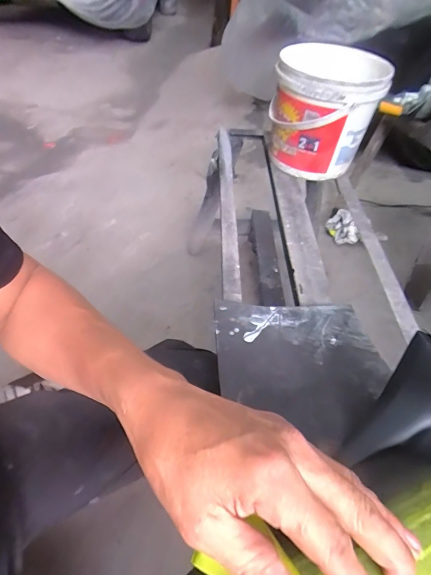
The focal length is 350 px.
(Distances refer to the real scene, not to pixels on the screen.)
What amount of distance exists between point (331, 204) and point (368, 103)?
71.5 cm

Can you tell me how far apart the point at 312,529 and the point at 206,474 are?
55mm

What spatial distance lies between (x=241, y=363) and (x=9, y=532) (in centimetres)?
29.9

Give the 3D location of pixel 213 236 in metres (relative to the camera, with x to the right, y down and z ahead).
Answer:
(-0.007, -0.154, 1.043)

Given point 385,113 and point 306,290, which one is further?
point 385,113

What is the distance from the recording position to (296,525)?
0.17 m

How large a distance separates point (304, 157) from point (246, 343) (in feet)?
1.34

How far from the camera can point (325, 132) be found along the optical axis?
1.974ft

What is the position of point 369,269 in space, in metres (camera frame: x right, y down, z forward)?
(0.462, -0.054, 1.047)

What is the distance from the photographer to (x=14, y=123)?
191.3 cm

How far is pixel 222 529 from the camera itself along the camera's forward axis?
17.7 cm

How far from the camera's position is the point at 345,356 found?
427 mm

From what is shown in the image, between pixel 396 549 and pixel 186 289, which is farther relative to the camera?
pixel 186 289

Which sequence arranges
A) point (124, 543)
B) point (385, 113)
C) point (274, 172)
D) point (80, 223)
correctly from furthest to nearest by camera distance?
point (80, 223)
point (385, 113)
point (274, 172)
point (124, 543)

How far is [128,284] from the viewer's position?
40.84 inches

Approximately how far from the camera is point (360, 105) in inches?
22.10

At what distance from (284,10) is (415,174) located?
2.738ft

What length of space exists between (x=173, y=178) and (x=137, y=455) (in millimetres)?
1372

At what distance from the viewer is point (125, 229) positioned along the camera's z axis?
1.23 metres

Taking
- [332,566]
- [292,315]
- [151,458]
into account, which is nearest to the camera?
[332,566]

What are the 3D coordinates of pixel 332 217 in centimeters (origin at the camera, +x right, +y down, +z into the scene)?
(38.0, -22.6, 113.2)

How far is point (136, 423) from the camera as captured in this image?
0.21m

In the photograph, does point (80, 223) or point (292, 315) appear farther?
point (80, 223)
